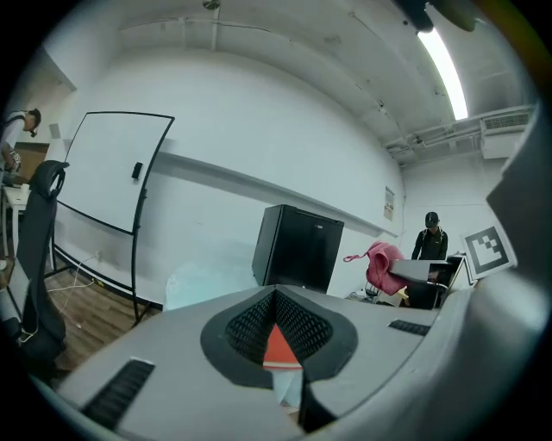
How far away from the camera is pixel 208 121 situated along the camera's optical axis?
0.875 meters

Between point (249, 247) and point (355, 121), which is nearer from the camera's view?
point (249, 247)

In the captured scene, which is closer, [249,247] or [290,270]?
[290,270]

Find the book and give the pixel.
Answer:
[279, 349]

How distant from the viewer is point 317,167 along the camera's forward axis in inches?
49.79

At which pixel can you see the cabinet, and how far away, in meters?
(297,251), 0.625 meters

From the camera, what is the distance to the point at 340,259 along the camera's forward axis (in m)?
1.593

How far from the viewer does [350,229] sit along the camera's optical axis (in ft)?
5.408

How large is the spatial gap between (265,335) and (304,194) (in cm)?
121.6

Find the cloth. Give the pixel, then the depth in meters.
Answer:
(383,264), 0.179 meters

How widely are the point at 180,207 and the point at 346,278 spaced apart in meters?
2.184

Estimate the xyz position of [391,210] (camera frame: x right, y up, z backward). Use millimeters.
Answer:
(2106, 196, -1906)

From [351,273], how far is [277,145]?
76.66 inches

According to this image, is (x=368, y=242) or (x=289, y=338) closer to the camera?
(x=289, y=338)

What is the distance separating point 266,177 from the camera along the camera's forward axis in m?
1.076

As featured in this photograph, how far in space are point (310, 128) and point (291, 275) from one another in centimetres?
146.0

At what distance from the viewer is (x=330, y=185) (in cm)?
133.3

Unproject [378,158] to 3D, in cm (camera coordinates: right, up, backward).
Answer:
(172.7, 105.1, -172.7)

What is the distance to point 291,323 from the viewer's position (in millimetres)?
80

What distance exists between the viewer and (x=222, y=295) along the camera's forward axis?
52.8cm
